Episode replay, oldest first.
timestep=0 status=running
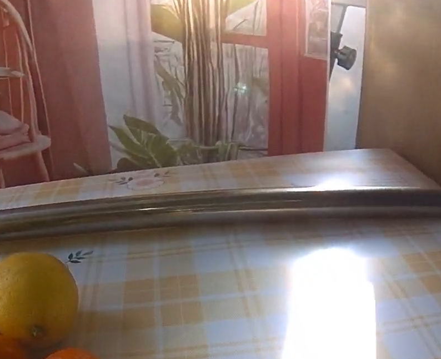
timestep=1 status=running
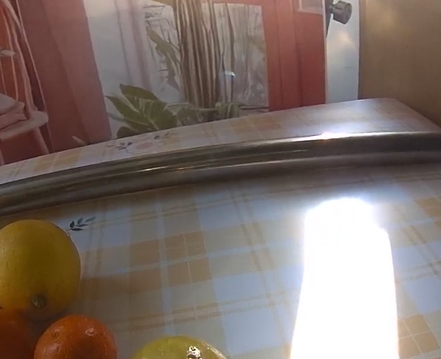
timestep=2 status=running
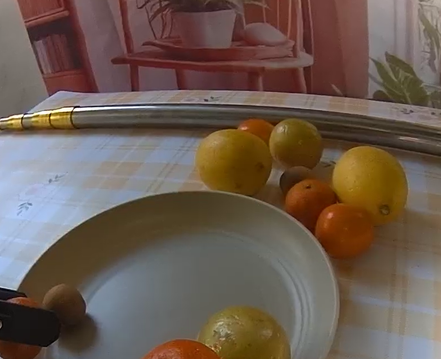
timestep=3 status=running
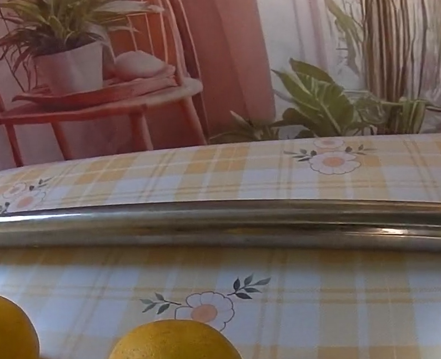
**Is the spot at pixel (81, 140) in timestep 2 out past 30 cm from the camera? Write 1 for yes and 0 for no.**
1

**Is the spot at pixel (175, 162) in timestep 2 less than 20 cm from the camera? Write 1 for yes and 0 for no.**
0

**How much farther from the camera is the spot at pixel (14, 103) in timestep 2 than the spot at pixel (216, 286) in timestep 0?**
101.9 cm

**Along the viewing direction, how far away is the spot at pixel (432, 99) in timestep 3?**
54.1 cm

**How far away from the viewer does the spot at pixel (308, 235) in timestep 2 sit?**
25.3 cm

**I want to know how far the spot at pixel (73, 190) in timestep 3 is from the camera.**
35.4 cm

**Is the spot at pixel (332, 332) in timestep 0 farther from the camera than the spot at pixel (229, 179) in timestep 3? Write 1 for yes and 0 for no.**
0

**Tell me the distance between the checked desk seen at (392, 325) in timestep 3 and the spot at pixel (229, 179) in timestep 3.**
17.1 cm

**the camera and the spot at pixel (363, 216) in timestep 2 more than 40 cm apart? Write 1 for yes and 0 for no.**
0

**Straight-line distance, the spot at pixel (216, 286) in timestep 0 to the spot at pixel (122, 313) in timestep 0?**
6.5 cm

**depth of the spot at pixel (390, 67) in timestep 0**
52.4 cm

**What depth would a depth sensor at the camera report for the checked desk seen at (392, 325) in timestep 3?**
17.8 cm

